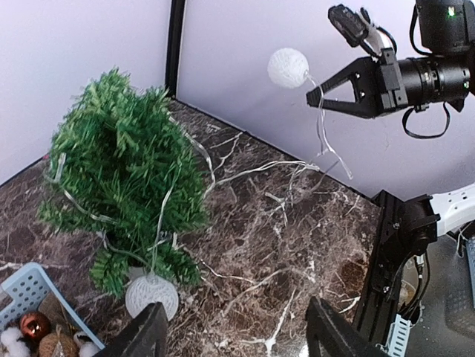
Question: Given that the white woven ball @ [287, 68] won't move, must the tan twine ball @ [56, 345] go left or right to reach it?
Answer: Right

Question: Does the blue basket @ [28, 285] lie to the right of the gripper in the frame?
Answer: No

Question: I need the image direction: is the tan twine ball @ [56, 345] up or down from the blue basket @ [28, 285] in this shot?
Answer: Down

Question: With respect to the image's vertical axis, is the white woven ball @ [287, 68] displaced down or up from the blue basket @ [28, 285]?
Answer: Up

